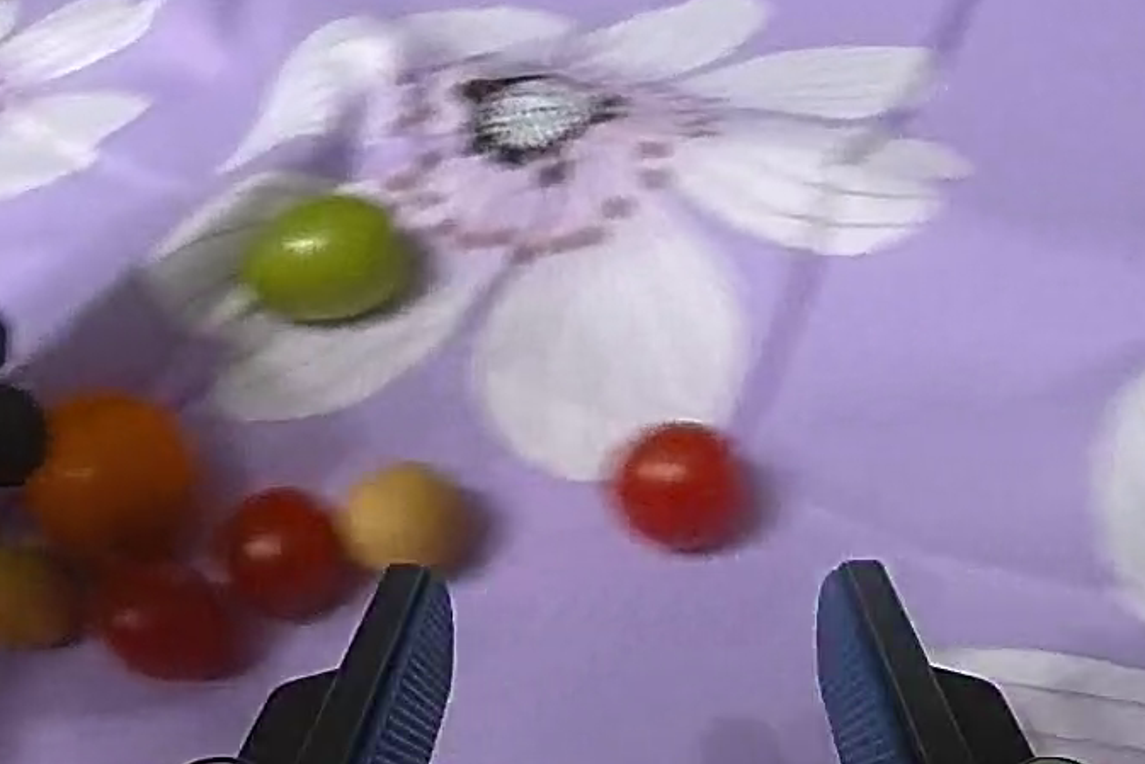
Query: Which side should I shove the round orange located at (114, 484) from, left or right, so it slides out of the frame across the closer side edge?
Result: Right
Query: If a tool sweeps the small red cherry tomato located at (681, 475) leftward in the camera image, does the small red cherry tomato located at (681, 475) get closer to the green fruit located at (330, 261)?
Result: Yes
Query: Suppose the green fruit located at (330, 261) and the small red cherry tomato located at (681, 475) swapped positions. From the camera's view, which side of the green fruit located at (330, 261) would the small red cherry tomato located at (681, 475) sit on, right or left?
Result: Left
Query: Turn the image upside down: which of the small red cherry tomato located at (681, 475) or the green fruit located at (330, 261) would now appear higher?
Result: The small red cherry tomato
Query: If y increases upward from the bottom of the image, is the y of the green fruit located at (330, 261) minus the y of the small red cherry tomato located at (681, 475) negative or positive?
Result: Positive
